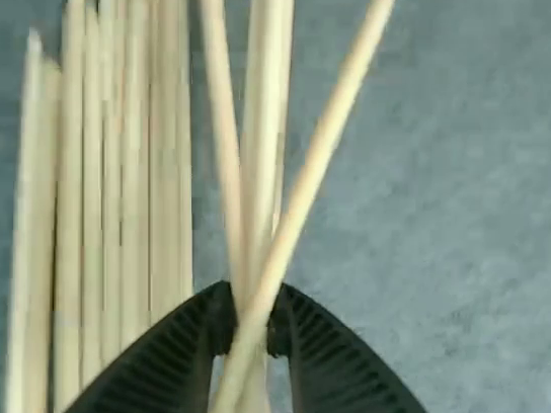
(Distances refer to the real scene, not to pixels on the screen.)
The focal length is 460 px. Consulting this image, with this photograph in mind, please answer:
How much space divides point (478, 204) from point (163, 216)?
0.410 ft

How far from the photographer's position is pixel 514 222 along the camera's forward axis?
0.189 metres

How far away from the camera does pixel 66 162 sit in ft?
0.507

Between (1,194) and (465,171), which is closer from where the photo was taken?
(1,194)

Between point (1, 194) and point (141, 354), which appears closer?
point (141, 354)

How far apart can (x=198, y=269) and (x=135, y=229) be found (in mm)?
25

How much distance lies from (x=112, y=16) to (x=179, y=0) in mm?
25

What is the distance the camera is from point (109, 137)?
15.8cm

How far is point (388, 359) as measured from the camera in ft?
0.557

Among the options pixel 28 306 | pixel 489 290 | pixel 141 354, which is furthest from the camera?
pixel 489 290

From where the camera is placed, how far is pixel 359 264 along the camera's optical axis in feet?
0.567

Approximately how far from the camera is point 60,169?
155mm

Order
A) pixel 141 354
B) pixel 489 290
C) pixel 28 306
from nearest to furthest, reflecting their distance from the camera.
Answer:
pixel 141 354 < pixel 28 306 < pixel 489 290

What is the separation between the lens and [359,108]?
7.16 inches

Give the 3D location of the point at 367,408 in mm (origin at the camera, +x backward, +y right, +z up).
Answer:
(-82, 17, -37)

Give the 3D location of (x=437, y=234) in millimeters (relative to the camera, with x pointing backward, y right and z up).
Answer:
(-181, 64, -11)

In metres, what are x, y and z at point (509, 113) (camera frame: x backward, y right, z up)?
(-0.195, 0.100, 0.040)

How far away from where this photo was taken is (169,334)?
0.102m

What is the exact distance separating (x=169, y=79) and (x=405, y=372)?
0.138 meters

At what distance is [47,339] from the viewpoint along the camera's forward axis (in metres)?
0.145

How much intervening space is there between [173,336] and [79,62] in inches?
4.24

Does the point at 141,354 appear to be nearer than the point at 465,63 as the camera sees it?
Yes

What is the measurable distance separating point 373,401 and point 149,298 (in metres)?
0.092
